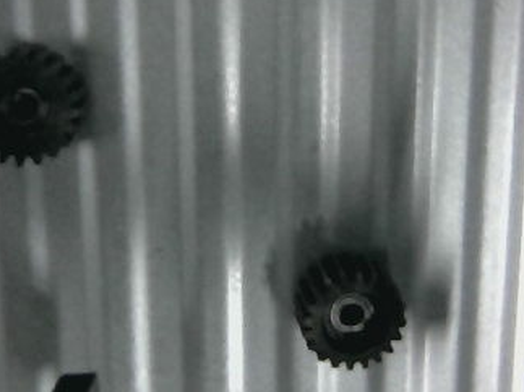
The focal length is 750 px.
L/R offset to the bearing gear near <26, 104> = 5.3 cm left
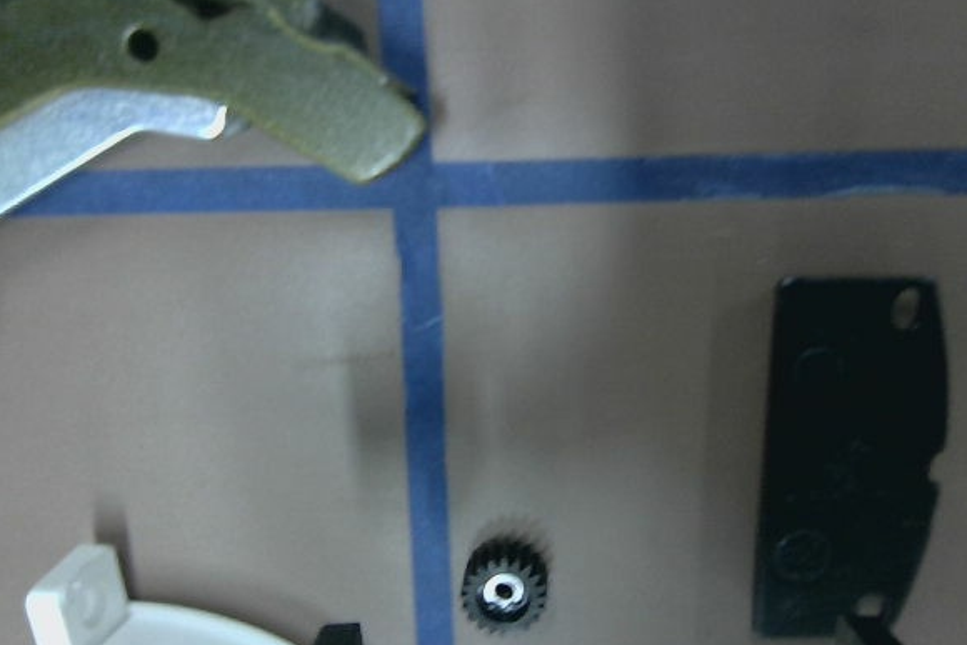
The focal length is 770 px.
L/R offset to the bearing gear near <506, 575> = 2.0 cm left
